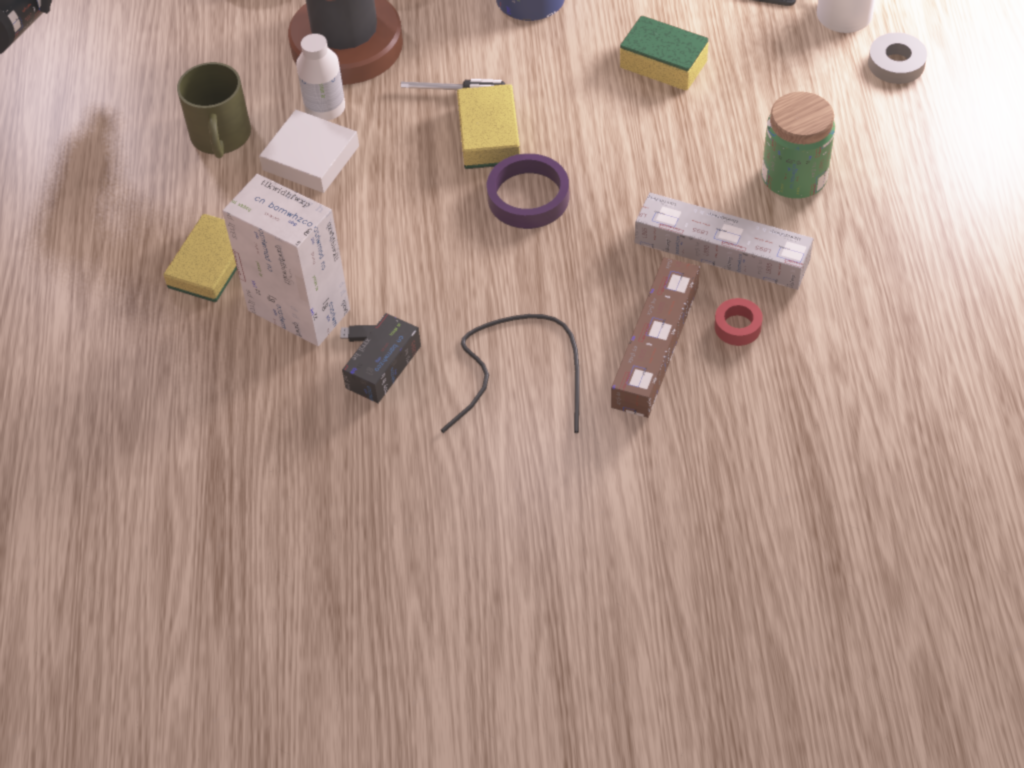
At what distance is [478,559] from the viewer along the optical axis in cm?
181.3

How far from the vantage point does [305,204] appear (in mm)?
1872

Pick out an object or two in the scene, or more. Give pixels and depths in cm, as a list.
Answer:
- sponge [664, 52]: 216.7 cm

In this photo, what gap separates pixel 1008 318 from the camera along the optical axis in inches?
77.28

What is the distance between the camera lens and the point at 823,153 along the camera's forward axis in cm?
201.8

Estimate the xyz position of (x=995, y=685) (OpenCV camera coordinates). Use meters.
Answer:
(0.462, 0.288, 1.710)

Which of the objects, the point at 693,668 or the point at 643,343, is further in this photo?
the point at 643,343

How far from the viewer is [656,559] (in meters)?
1.80

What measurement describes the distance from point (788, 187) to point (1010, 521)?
476mm

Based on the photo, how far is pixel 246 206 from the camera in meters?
1.87

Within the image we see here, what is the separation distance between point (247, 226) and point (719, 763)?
2.382 feet

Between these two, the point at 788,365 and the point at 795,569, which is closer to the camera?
the point at 795,569

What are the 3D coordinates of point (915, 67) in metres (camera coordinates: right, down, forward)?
(0.488, -0.383, 2.164)

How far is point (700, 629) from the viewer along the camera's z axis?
1757 mm

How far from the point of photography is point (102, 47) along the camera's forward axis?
226.8cm

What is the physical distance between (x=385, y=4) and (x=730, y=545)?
0.86m

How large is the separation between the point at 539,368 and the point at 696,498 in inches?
9.21

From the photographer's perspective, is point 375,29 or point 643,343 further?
point 375,29
